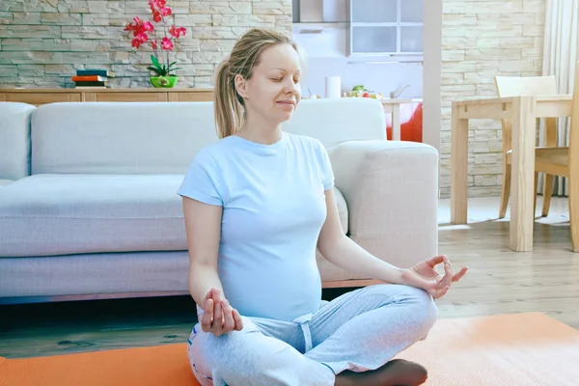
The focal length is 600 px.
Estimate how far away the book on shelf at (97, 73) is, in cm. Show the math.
Opposite edges: (75, 71), (113, 73)
Physical size ≈ 26.0 cm
Apparent size = sqrt((113 - 75)^2 + (73 - 71)^2) = 38 px
Depth = focal length * physical size / apparent size = 600 * 26.0 / 38 = 410.5 cm
